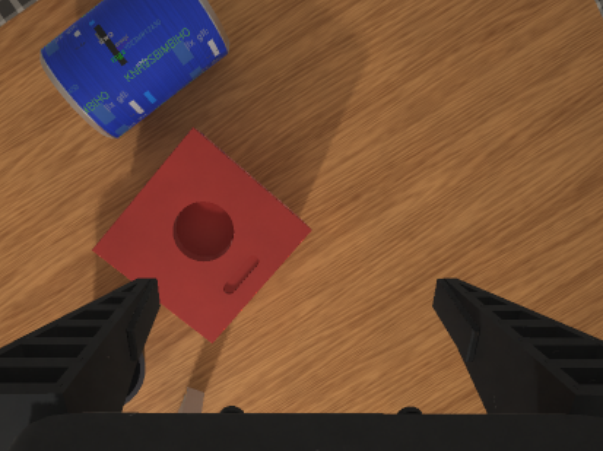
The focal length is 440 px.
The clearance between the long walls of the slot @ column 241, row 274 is 0.8 cm.
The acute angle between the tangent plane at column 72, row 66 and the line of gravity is 80 deg.
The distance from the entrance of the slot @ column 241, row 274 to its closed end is 0.3 cm.
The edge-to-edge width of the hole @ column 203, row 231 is 4.2 cm.
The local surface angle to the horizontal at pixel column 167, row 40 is 25 deg.
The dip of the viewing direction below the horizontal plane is 78 deg.
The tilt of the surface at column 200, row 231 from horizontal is 0 deg.
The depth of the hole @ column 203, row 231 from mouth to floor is 1.7 cm.
